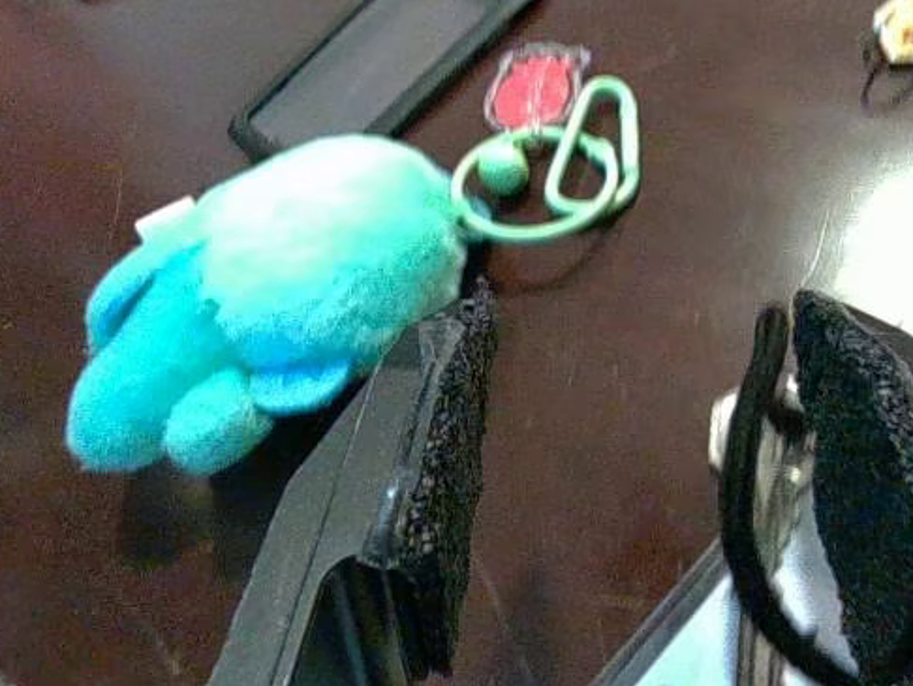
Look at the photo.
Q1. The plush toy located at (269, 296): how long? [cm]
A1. 10.6

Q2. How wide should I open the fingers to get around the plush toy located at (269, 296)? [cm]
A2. 5.7

